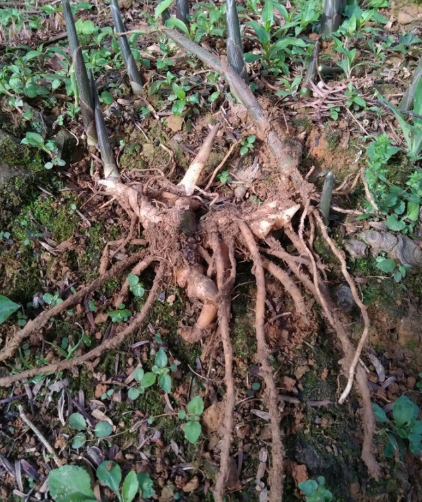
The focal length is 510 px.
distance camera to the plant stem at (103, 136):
488 millimeters
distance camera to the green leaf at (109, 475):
392 millimeters
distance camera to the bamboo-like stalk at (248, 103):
480 millimeters
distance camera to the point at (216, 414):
416 millimeters
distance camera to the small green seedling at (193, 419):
411 millimeters
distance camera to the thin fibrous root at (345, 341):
419 millimeters
